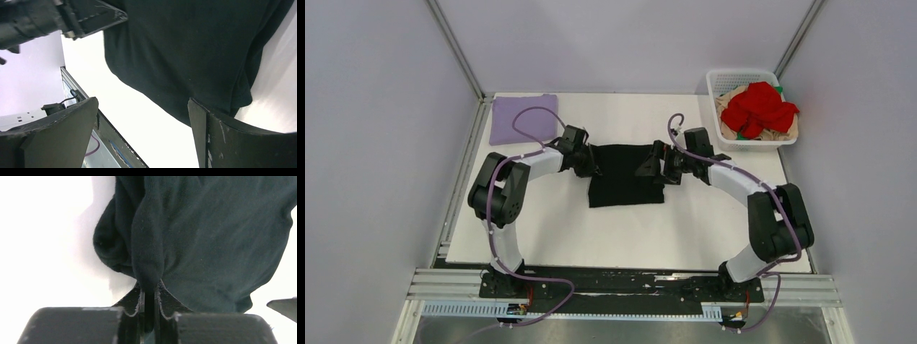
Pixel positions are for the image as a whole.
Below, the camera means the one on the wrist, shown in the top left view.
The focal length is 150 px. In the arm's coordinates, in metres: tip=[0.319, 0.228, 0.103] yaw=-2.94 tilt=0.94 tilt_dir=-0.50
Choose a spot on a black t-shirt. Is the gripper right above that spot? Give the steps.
Black t-shirt: at (182, 52)
Going straight down, the gripper lands at: (185, 83)
Offset right in the picture ~ -0.006 m
Offset up in the picture ~ 0.040 m
Picture right, in the arm's axes = (cos(yaw), sin(yaw)) = (cos(-2.94), sin(-2.94)) = (-0.980, -0.200)
Picture up, in the arm's axes = (-sin(yaw), cos(yaw)) = (0.200, -0.980)
Move = offset right * picture right + offset up * picture up = -0.006 * (-0.980, -0.200) + 0.040 * (0.200, -0.980) = (0.014, -0.038) m
New position = tip + move = (0.319, 0.228) + (0.014, -0.038) = (0.333, 0.190) m
Length of the move = sqrt(0.014**2 + (-0.038)**2) = 0.040 m
Lined up (within 0.02 m)? 0.040 >= 0.02, so no
